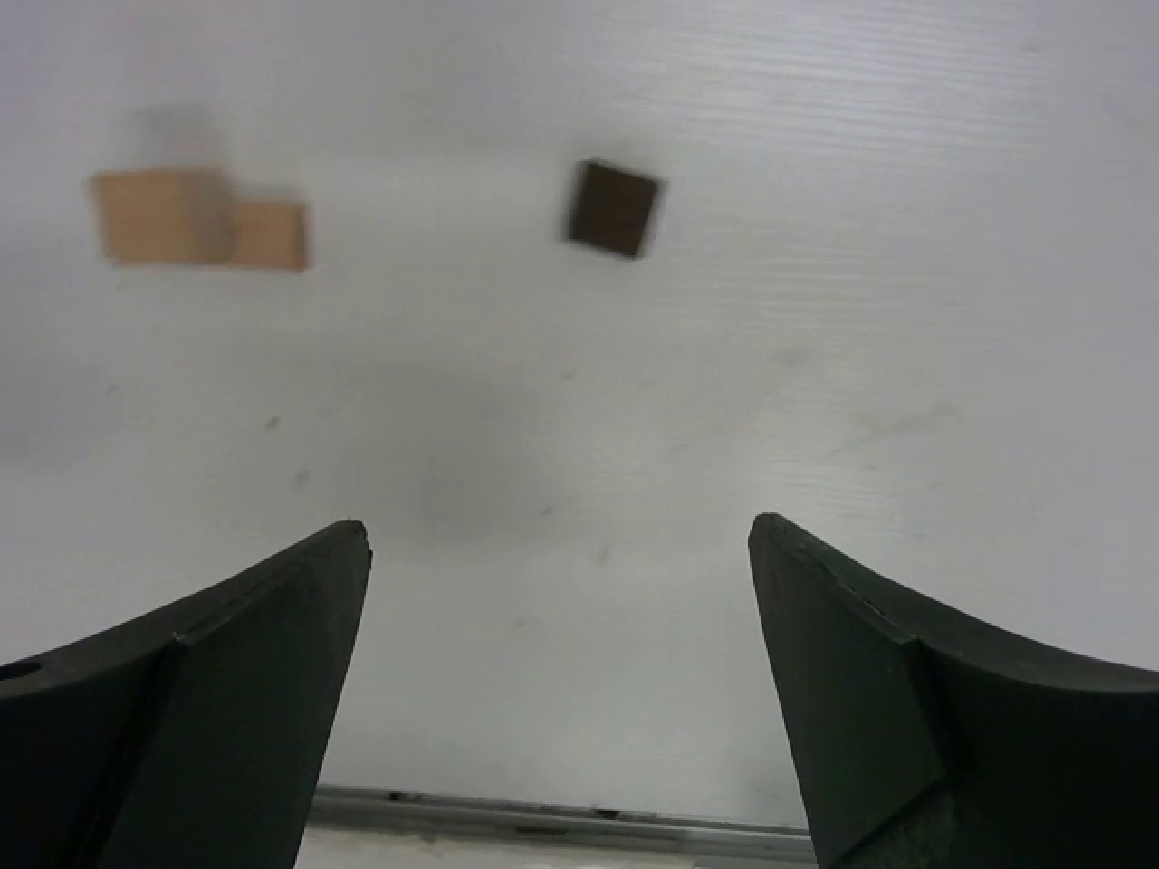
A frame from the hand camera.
Prompt: Hey, quick question: would the short tan block at [163, 216] be narrow enough for the gripper if the fingers open to 0.063 metres?
(A) No
(B) Yes
Response: B

Prompt: Relative to the short tan block at [163, 216], which way is the dark brown cube at [613, 200] in the photo: right or left?
(A) right
(B) left
Response: A

